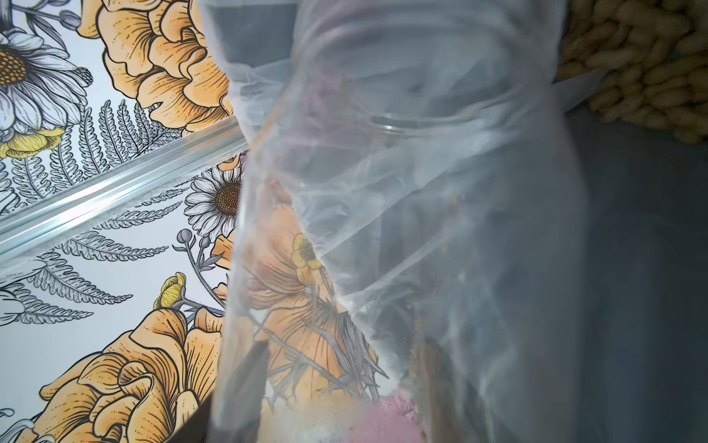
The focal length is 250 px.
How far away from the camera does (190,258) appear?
0.336 metres

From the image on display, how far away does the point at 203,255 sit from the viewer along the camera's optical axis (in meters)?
0.339

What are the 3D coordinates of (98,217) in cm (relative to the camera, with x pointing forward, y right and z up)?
(34.0, -34.0, -0.5)

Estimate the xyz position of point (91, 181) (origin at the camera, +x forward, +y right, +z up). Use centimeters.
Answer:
(33.3, -34.3, 4.1)

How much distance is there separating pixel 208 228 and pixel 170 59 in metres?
0.199

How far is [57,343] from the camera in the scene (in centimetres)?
28.4

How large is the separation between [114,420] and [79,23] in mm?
371

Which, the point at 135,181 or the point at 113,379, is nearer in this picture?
the point at 113,379

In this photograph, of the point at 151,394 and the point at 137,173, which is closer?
the point at 151,394

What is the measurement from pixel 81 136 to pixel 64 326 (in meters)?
0.210

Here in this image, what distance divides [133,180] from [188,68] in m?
0.169

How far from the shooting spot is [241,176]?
0.389 metres

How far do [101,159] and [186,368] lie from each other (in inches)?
10.81

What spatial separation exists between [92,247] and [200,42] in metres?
0.287

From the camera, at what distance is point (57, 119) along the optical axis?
0.268 meters

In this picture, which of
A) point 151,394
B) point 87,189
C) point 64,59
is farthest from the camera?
point 87,189

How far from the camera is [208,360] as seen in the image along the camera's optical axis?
29.2cm

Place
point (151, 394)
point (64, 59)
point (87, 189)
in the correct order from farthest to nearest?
point (87, 189) → point (151, 394) → point (64, 59)

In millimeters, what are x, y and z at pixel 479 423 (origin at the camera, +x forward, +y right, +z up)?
(64, 34, -51)

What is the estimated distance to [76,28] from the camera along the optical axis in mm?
229

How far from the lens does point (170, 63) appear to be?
0.293 meters

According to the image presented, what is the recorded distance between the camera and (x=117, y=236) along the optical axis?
33.9 centimetres

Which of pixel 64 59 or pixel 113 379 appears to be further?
pixel 113 379
